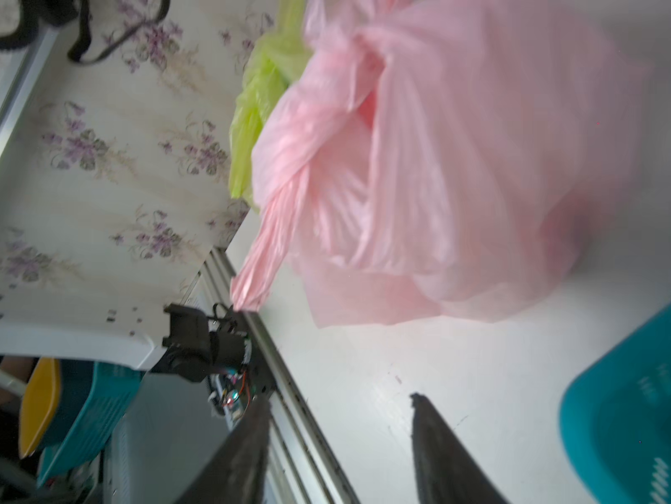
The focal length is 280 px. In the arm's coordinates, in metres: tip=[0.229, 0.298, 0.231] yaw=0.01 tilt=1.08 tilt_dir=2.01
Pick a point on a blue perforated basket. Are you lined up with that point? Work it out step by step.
Blue perforated basket: at (647, 415)
Going straight down, the gripper lands at: (491, 406)
Offset right in the image ≈ 0.095 m
Offset up in the image ≈ -0.003 m
Image right, in the arm's axes = (cos(yaw), sin(yaw)) = (cos(0.01), sin(0.01)) = (1.000, 0.010)
Image up, in the arm's axes = (-sin(yaw), cos(yaw)) = (-0.010, 1.000)
Move = offset right × image right + offset up × image up = 0.095 × (1.000, 0.010) + (-0.003) × (-0.010, 1.000) = (0.095, -0.002) m
New position = tip + move = (0.229, 0.298) + (0.095, -0.002) = (0.324, 0.296) m
Distance to move = √(0.095² + (-0.002)²) = 0.095 m
Lined up (within 0.02 m)? 0.095 ≥ 0.02, so no
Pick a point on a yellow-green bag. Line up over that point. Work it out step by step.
Yellow-green bag: at (281, 55)
Going straight down, the gripper lands at: (491, 406)
Offset right in the image ≈ -0.098 m
Offset up in the image ≈ 0.318 m
Image right, in the arm's axes = (cos(yaw), sin(yaw)) = (cos(0.01), sin(0.01)) = (1.000, 0.010)
Image up, in the arm's axes = (-sin(yaw), cos(yaw)) = (-0.010, 1.000)
Move = offset right × image right + offset up × image up = -0.098 × (1.000, 0.010) + 0.318 × (-0.010, 1.000) = (-0.101, 0.317) m
New position = tip + move = (0.229, 0.298) + (-0.101, 0.317) = (0.128, 0.615) m
Distance to move = √((-0.101)² + 0.317²) = 0.333 m
Already lined up (within 0.02 m)? 0.333 ≥ 0.02, so no
